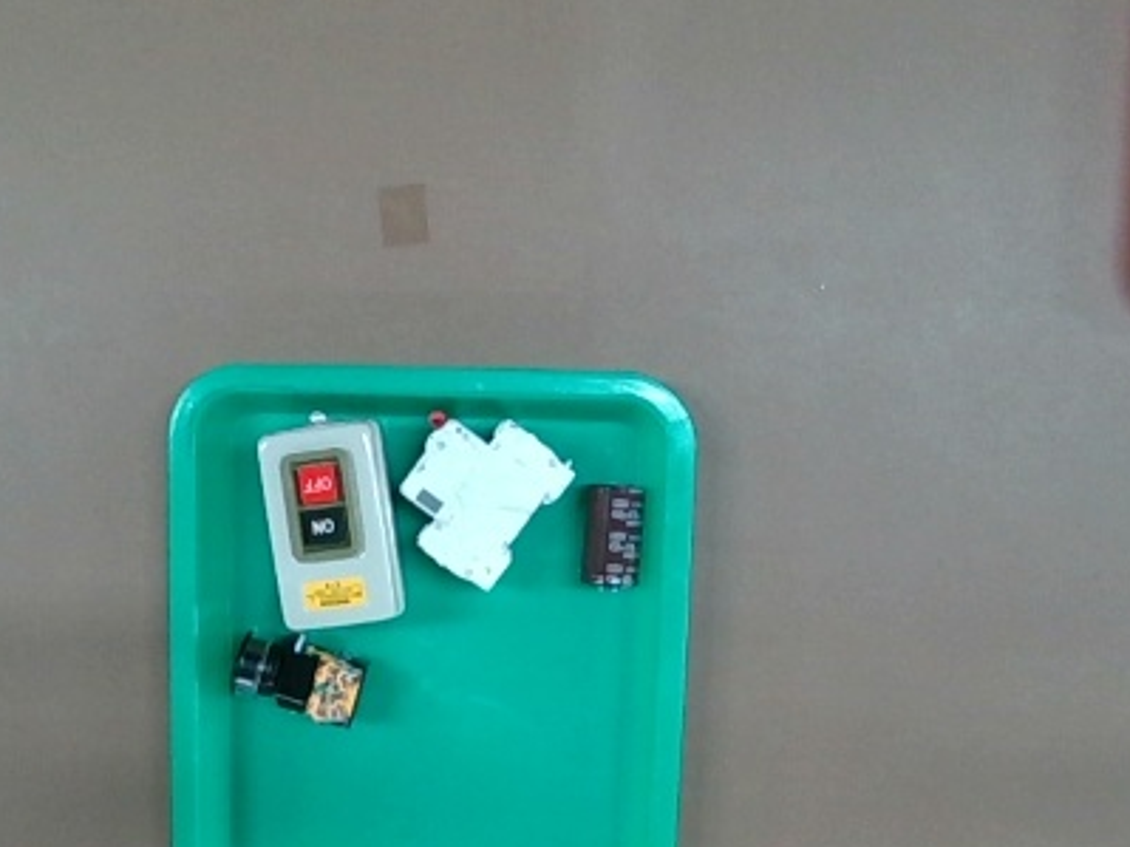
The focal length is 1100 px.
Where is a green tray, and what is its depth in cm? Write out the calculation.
Pixel: (468, 845)
Endpoints: (172, 676), (684, 691)
Apparent span = √((684 − 172)² + (691 − 676)²) = 512 px
True span ≈ 26.3 cm
Distance = focal length × true span / apparent span = 1100 × 26.3 / 512 = 56.5 cm
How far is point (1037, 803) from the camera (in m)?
0.585
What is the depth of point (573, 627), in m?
0.584
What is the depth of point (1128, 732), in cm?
57.8
